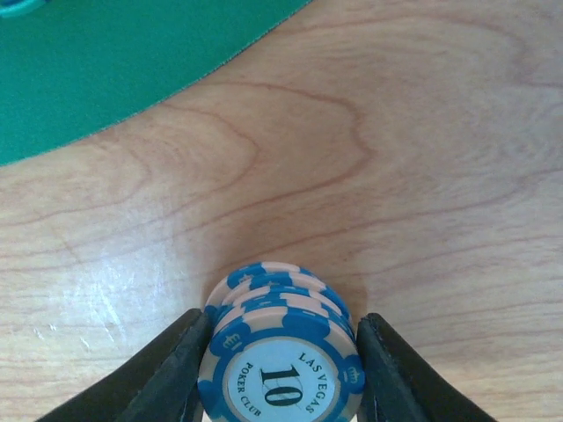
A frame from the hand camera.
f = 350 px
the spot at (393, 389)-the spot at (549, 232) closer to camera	The spot at (393, 389)
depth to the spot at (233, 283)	9 cm
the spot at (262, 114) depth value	9 cm
